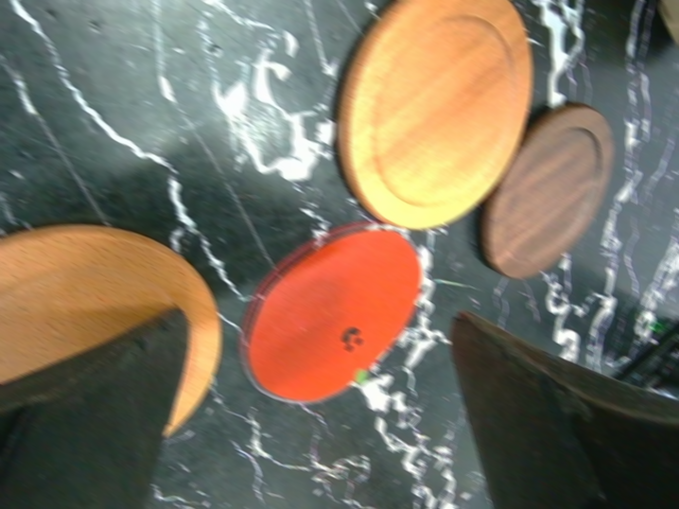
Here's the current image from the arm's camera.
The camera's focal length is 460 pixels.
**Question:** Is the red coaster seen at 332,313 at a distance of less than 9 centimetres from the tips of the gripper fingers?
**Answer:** yep

